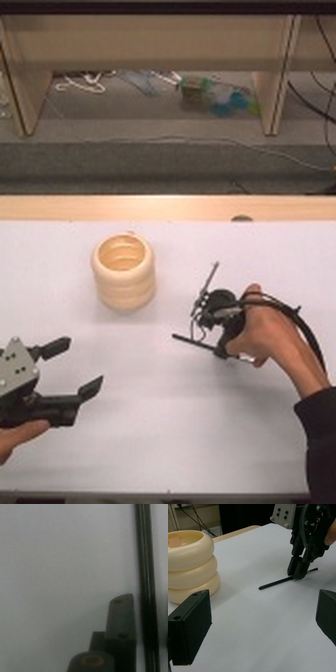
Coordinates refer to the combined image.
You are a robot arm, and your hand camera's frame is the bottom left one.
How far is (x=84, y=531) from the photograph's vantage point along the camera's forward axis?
0.376 feet

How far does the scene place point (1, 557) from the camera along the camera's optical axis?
12.0cm

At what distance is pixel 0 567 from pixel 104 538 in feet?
0.147

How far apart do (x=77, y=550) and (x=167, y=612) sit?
46 mm

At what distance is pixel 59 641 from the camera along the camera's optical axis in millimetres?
120

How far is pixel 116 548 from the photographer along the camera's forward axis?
0.113 m

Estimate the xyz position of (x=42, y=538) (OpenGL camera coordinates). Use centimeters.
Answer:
(-1.6, 2.0, -11.7)

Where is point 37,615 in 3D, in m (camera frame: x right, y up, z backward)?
(-0.019, -0.012, -0.121)

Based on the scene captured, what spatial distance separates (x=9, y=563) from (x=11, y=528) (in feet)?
0.048

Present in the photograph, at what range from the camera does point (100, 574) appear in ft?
0.378

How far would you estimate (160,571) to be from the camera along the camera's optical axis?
0.366 feet

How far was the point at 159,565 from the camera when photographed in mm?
111

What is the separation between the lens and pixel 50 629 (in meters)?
0.121

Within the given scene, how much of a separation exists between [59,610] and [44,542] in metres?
0.029
